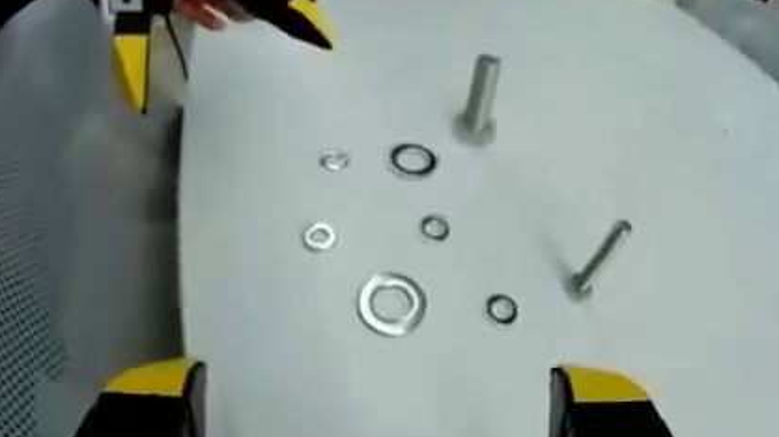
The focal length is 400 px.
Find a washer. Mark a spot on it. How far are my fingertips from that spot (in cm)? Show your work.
Where the fingertips would meet: pixel (372, 378), depth ≈ 12.5 cm
Washer: pixel (391, 327), depth ≈ 19.7 cm
Forward = object depth − fingertip depth = 19.7 − 12.5 = 7.2 cm
Right of the fingertips ≈ 1.2 cm
Down from the fingertips ≈ 0.6 cm
Total distance = √(forward² + right² + down²) = √(7.2² + 1.2² + 0.6²) = 7.3 cm
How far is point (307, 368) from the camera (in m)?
0.181
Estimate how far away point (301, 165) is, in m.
0.280
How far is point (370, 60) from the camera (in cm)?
38.7
